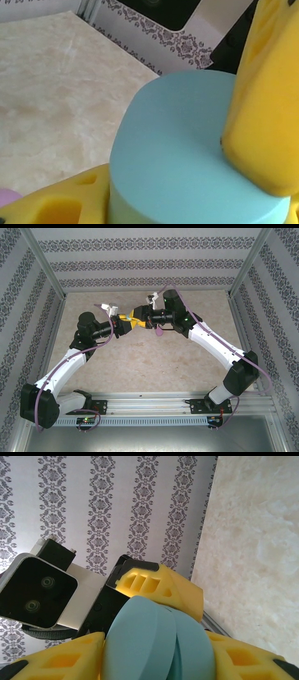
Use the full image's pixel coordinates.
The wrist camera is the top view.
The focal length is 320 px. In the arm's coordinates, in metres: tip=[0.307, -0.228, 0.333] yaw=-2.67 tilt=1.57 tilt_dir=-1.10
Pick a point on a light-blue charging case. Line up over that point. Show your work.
Light-blue charging case: pixel (186, 165)
Where the gripper would land: (191, 186)
Offset right in the image: about -0.012 m
Offset up in the image: about -0.016 m, ignoring height (the point only appears above the landing spot because of the viewpoint)
Image right, in the arm's axes = (cos(yaw), sin(yaw)) = (cos(-2.67), sin(-2.67)) = (-0.891, -0.454)
Image up, in the arm's axes = (-sin(yaw), cos(yaw)) = (0.454, -0.891)
Move = offset right * image right + offset up * image up = -0.012 * (-0.891, -0.454) + (-0.016) * (0.454, -0.891) = (0.003, 0.020) m
New position = tip + move = (0.307, -0.228) + (0.003, 0.020) = (0.310, -0.208) m
Distance to move = sqrt(0.003^2 + 0.020^2) = 0.02022 m
Lined up before the move (within 0.02 m)? 0.02022 >= 0.02, so no
